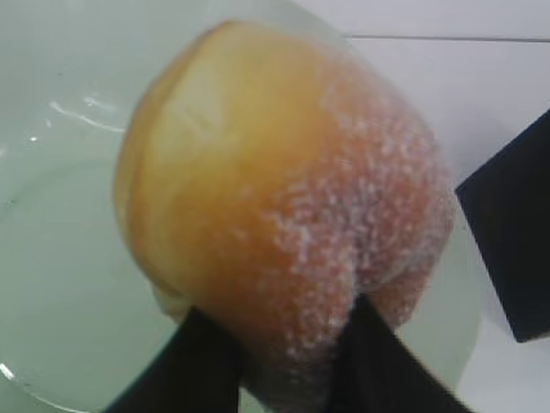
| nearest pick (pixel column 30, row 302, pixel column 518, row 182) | pixel column 30, row 302 |
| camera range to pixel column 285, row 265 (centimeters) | 9.4 |
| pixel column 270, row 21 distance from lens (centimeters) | 23.7 |
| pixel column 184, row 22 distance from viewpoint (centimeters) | 23.7 |
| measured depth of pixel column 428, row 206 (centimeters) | 11.2 |
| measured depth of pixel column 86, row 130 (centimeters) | 23.7 |
